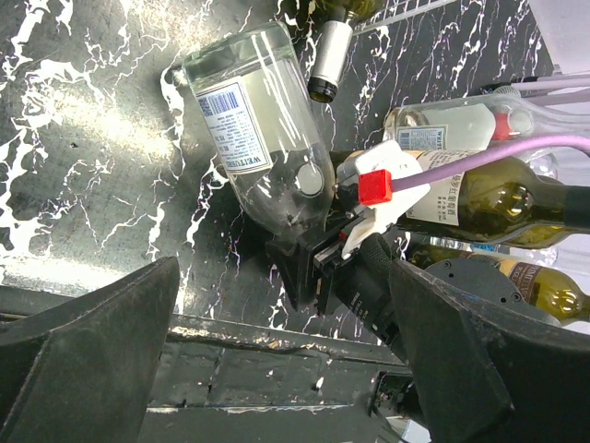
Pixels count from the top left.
Q1. What lateral direction should the gripper take to retreat from the maroon label @ column 523, row 274?
A1. Left

Q2. Hey, is the wine bottle @ column 546, row 288 off to the right of your fingertips? Write 1 for yes and 0 for no.
A2. 1

Q3. Picture the gripper moving 30 cm forward the way it points: would its fingertips end up past the maroon label @ column 523, row 274? Write 1 for yes and 0 for no.
A3. 1

